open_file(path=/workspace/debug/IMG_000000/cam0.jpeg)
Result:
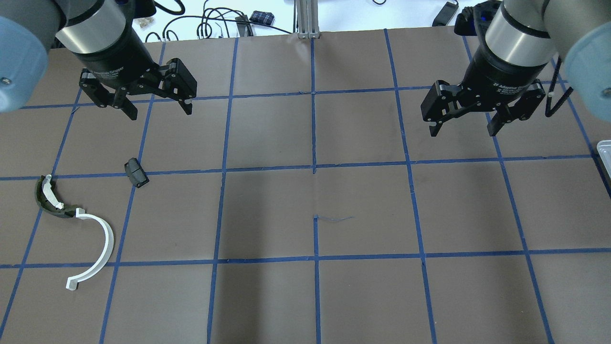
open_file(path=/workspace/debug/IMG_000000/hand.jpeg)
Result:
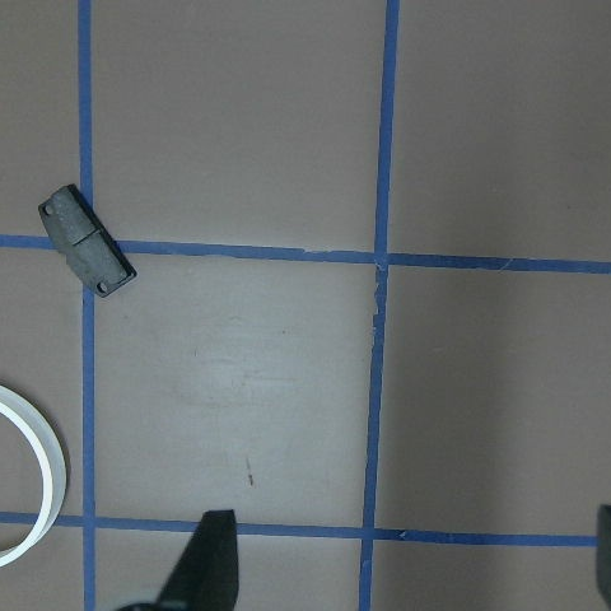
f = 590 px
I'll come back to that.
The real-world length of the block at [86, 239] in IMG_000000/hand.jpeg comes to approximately 0.089 m.
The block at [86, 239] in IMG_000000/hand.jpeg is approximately 0.041 m in width.
